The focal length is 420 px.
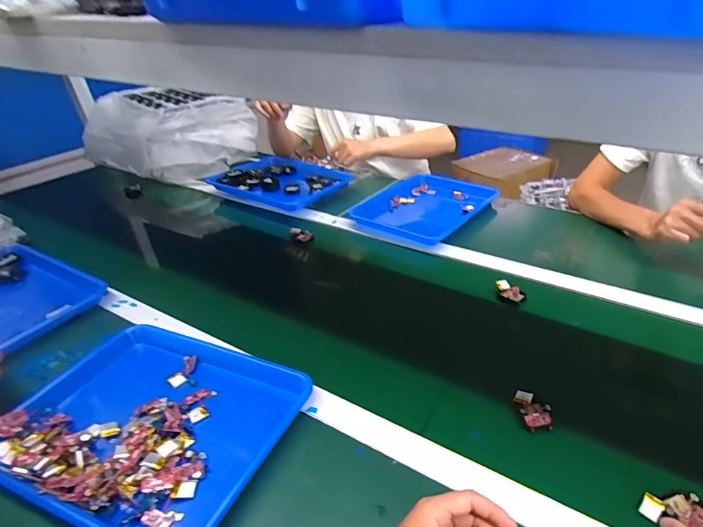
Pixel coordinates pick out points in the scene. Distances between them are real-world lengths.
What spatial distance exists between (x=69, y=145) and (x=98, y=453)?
90.18 inches

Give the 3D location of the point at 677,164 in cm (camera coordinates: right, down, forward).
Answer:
(69.5, -21.2, 84.0)

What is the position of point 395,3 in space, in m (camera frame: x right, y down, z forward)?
(0.029, -0.160, 0.273)

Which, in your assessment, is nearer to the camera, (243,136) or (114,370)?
(114,370)

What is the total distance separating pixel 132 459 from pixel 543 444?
46.4cm

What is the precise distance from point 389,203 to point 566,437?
2.230 ft

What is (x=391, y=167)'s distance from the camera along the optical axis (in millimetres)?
1319

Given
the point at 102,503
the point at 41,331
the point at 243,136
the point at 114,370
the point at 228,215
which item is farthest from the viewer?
the point at 243,136

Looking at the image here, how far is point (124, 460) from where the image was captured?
476 mm

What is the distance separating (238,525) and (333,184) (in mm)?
802

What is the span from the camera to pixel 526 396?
19.74 inches

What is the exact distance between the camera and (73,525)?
1.334ft

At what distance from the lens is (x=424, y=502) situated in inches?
13.74

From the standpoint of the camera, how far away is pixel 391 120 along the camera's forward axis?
118.7 centimetres

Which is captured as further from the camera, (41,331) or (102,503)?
(41,331)

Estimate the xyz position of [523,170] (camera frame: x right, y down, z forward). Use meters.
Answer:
(0.951, -0.504, 2.252)

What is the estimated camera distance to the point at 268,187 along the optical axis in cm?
112.2

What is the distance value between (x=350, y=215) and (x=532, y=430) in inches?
24.10

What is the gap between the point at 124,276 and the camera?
1512 millimetres

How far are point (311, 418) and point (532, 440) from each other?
0.871ft

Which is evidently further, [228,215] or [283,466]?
[228,215]

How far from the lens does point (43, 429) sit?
55.1 cm

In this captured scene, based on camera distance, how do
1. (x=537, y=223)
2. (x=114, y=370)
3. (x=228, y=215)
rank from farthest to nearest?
(x=228, y=215), (x=537, y=223), (x=114, y=370)
